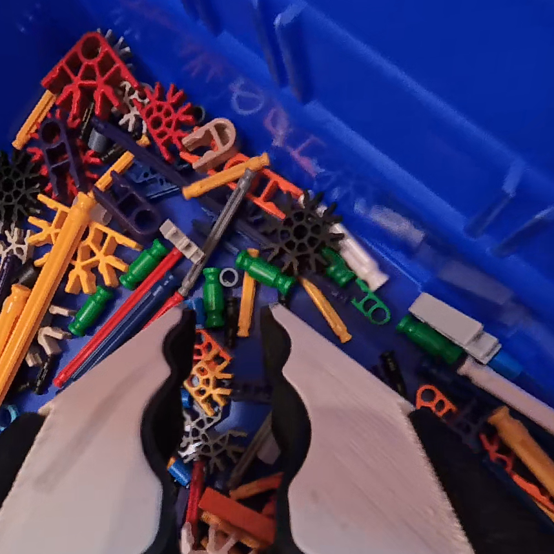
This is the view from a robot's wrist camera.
Prompt: Depth of the point at 174,89 from the viewer? In cm, please. Just the number.
Response: 16.0

Prompt: Depth of the point at 417,348 from the viewer? In cm, please. Just the number.
Response: 14.6

Prompt: Depth of the point at 436,520 from the viewer? In cm, please. Just the number.
Response: 7.1

Prompt: Depth of the point at 351,252 from the viewer? In cm, please. Just the number.
Response: 14.5

Prompt: Depth of the point at 292,230 from the viewer? In cm, please. Just the number.
Response: 14.8

Prompt: Depth of the point at 119,141 from the viewer? In cm, please. Just the number.
Response: 15.9

